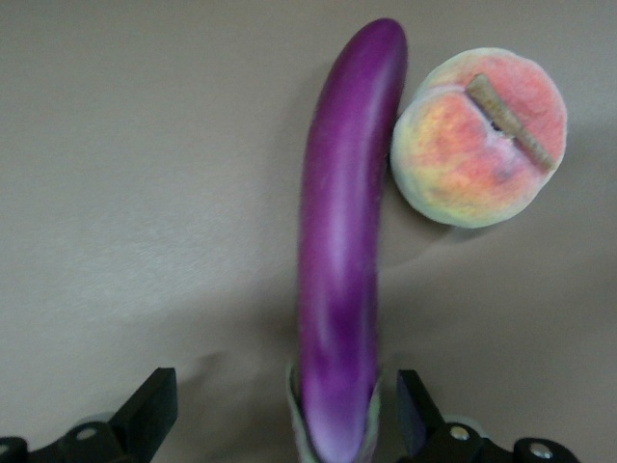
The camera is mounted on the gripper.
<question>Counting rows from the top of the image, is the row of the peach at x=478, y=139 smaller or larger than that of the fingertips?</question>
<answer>smaller</answer>
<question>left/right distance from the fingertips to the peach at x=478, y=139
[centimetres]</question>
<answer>7 right</answer>
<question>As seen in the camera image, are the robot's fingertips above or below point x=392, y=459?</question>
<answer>above</answer>
